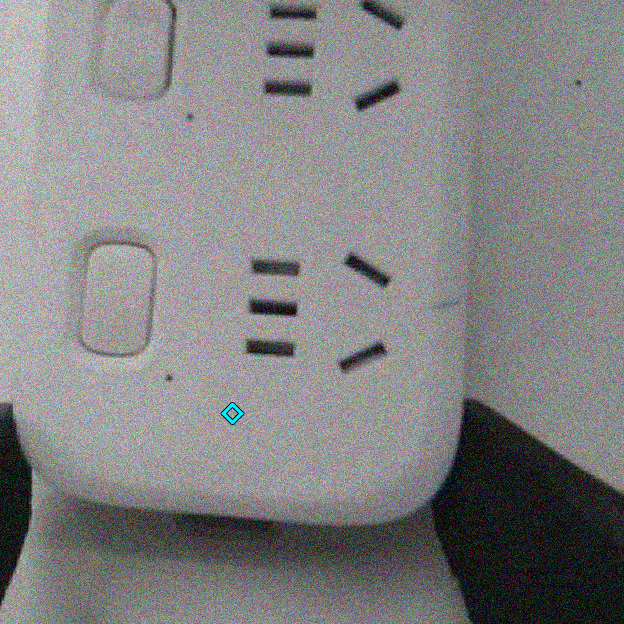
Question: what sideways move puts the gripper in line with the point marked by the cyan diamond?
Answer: Left 0.1 cm.

